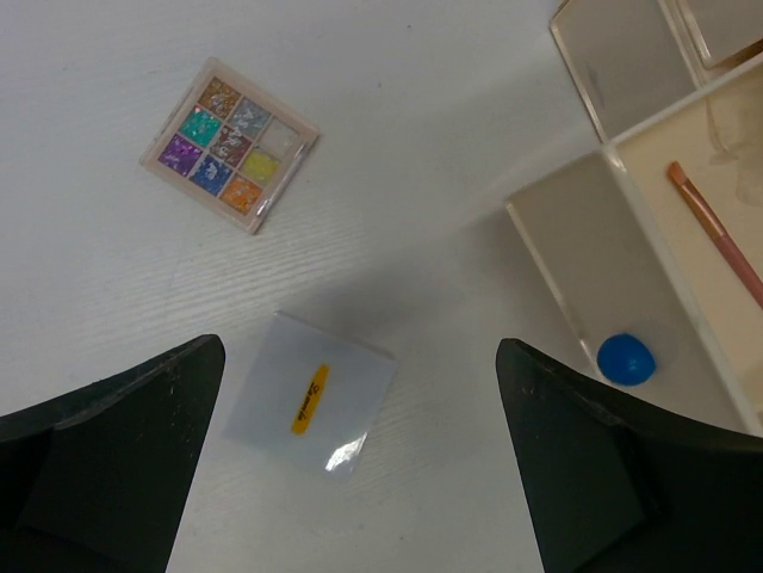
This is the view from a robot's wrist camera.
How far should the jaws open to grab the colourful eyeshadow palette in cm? Roughly 7.3 cm.
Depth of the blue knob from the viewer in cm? 16.4 cm from the camera.
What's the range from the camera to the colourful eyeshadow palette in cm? 25.9 cm, roughly.
